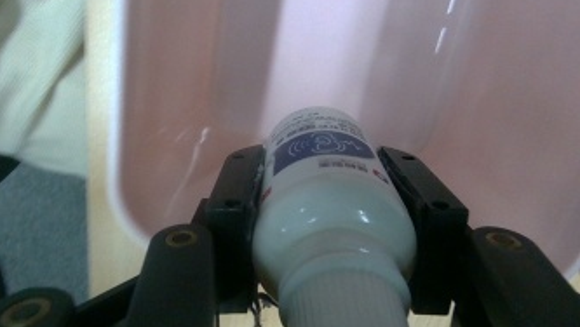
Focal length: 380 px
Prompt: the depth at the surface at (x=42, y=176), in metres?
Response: It's roughly 0.894 metres from the lens.

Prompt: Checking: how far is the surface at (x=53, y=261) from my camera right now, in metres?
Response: That's 0.992 metres.

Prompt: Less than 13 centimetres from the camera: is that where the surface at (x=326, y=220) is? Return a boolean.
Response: true

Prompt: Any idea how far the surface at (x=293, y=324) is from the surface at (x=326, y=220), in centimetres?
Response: They're about 1.9 centimetres apart.

